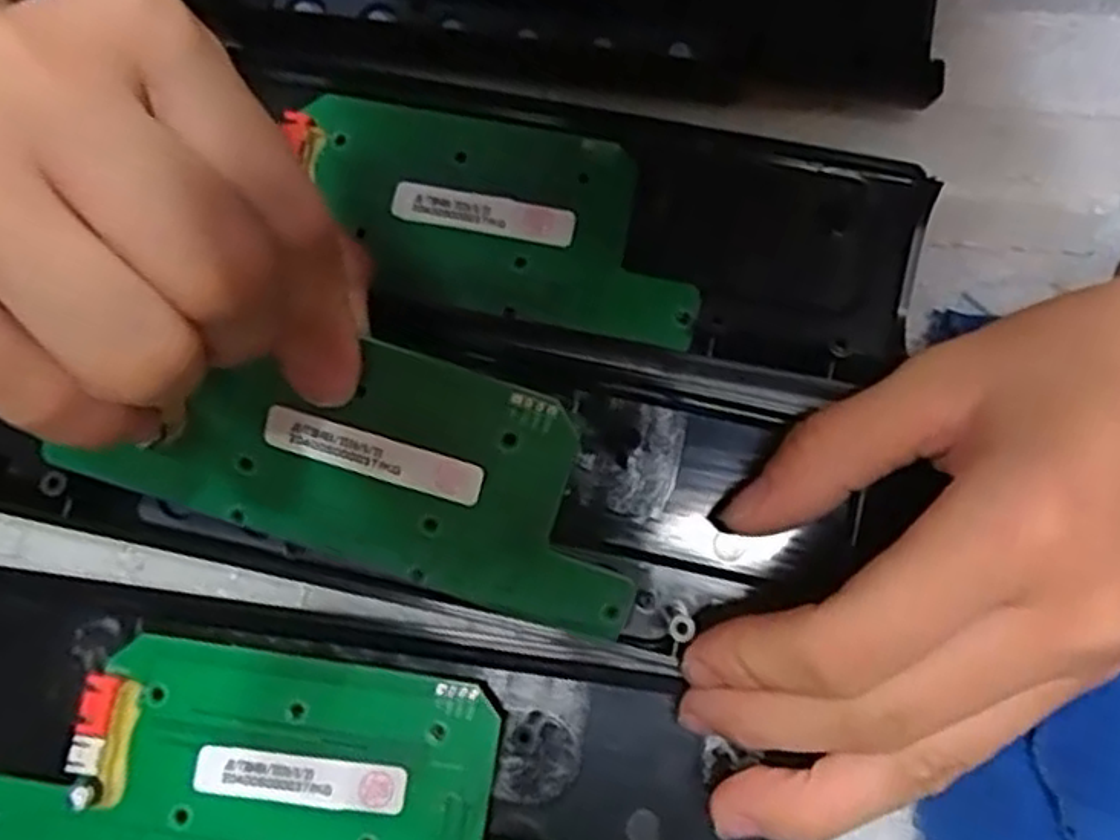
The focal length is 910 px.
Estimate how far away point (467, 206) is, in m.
0.24
